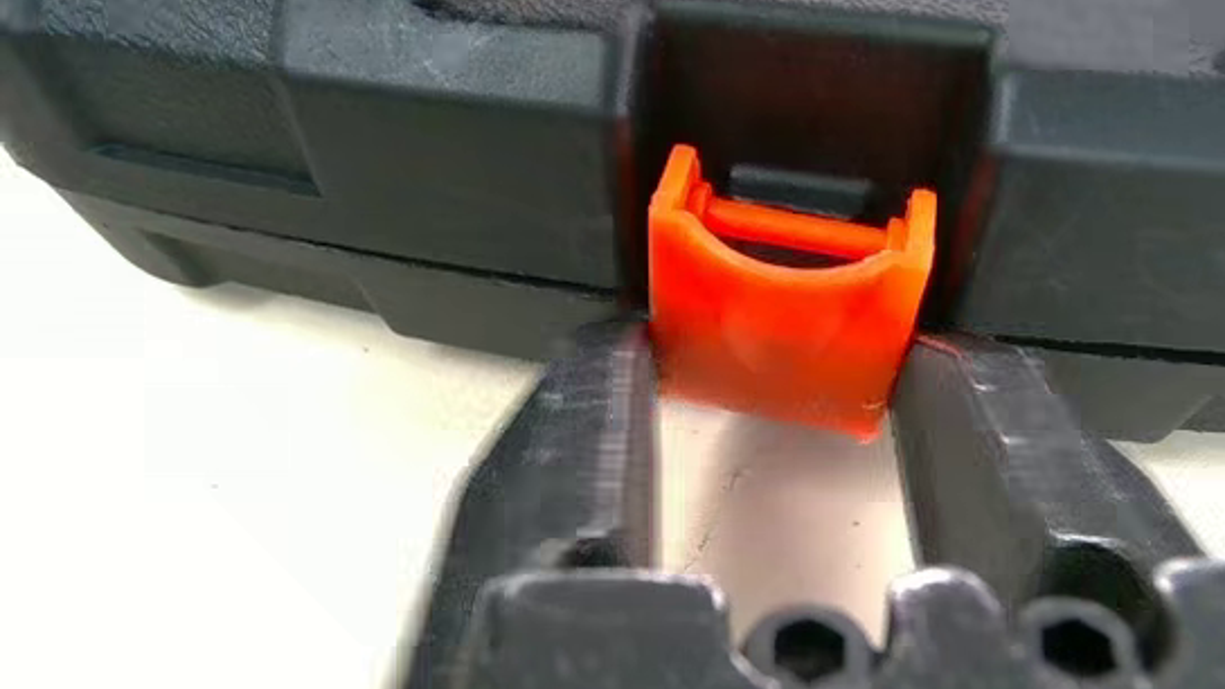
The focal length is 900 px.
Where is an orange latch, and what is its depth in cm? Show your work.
Position in the image: (787, 311)
Opposite edges: (649, 270), (917, 318)
Size in pixels = √((917 − 649)² + (318 − 270)²) = 272 px
True size ≈ 2.8 cm
Depth = focal length × true size ÷ size in pixels = 900 × 2.8 ÷ 272 = 9.3 cm
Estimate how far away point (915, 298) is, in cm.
9.0
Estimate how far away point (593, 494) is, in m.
0.067
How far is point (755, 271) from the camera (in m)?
0.091
